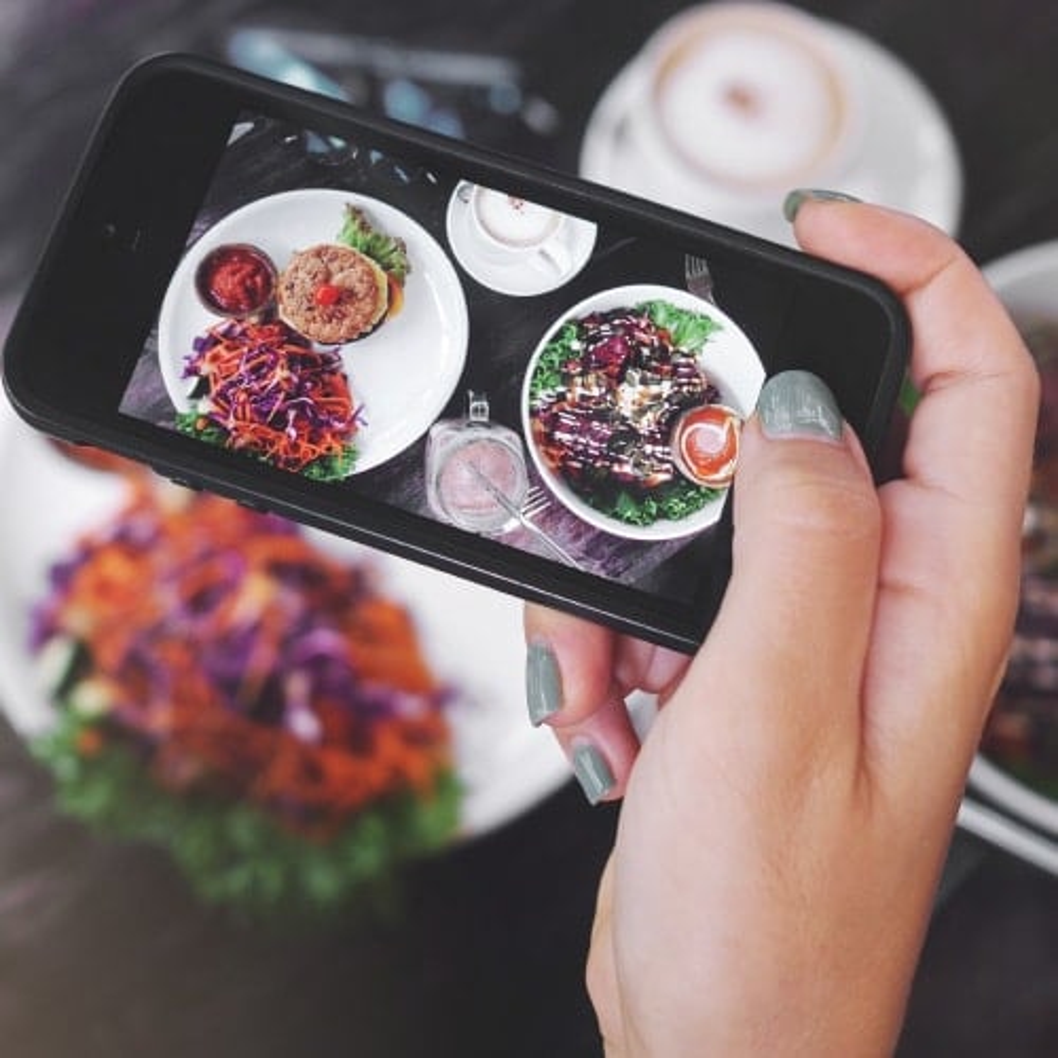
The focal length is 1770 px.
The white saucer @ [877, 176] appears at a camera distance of 0.669 m.
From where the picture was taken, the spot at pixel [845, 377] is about 0.515 m away.
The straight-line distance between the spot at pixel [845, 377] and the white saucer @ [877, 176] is 0.182 m.
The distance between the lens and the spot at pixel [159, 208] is 0.519 m.
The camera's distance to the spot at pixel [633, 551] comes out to 0.519 m.
